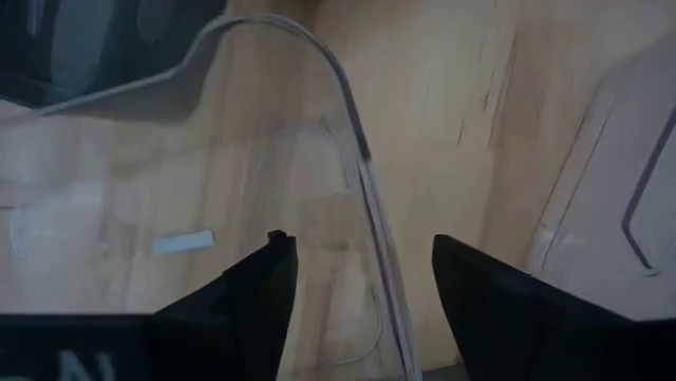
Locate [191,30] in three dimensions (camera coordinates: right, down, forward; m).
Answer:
(-0.090, -0.099, 0.204)

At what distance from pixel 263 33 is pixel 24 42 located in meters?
0.154

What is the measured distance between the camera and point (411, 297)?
198mm

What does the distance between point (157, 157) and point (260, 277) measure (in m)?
0.171

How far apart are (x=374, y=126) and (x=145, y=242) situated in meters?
0.158

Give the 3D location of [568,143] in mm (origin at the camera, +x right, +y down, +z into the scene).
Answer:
(126, -28, 188)

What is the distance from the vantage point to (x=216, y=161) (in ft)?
0.676

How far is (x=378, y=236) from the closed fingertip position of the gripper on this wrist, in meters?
0.090

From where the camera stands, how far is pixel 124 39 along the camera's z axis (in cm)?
20.8

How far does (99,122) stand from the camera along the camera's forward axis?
21.2cm

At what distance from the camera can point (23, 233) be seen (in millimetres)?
219

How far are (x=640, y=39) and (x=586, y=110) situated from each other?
1.81 inches

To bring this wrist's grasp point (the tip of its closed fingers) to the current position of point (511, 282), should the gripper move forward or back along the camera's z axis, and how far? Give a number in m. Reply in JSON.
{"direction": "back", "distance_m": 0.036}

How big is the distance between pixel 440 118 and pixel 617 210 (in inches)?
4.29

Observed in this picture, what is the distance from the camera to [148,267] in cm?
21.2

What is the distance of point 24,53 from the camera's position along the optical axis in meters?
0.214

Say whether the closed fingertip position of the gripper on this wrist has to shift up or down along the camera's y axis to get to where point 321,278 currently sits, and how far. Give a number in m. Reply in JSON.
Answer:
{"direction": "down", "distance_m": 0.031}

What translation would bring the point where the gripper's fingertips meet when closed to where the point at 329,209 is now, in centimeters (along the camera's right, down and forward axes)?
(-1.7, -1.0, 9.1)

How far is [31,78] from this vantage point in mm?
215

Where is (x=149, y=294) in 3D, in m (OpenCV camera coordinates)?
(-0.120, 0.063, 0.213)

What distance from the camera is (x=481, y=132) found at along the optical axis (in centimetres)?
19.2

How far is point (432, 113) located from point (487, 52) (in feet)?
0.149
